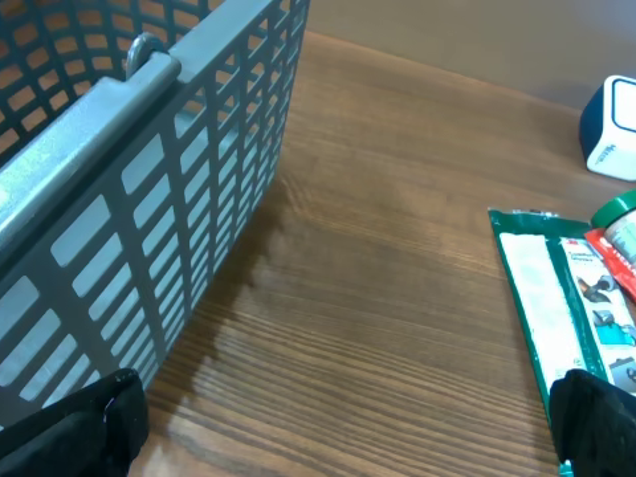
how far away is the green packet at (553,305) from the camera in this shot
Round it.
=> The depth is 42cm.
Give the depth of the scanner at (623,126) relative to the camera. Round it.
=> 54cm, roughly.
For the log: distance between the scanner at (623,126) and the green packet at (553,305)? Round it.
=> Best guess: 30cm.
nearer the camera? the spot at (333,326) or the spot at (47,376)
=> The spot at (47,376), by the look of it.
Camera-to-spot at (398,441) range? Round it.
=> About 34cm.
